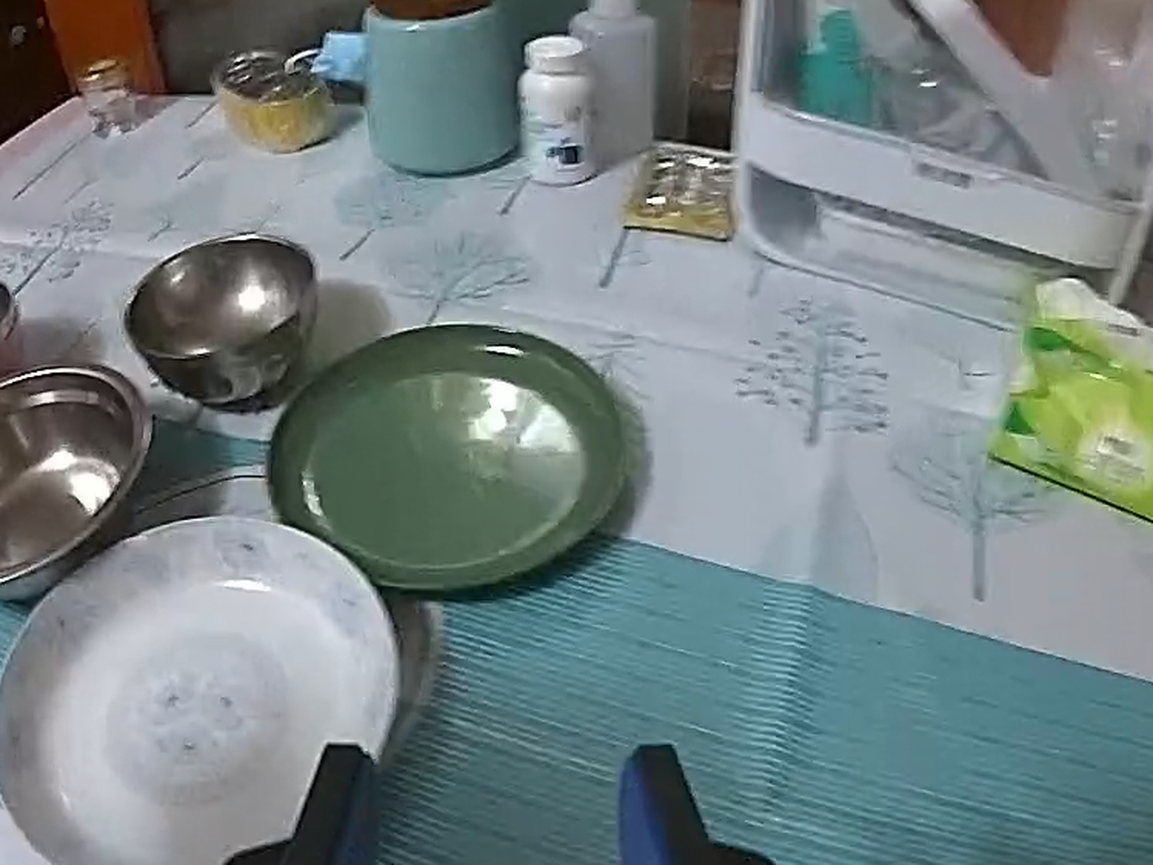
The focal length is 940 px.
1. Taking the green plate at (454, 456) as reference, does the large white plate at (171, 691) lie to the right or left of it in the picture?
left
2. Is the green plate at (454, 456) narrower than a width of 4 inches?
no
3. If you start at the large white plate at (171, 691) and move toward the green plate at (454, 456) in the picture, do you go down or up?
up
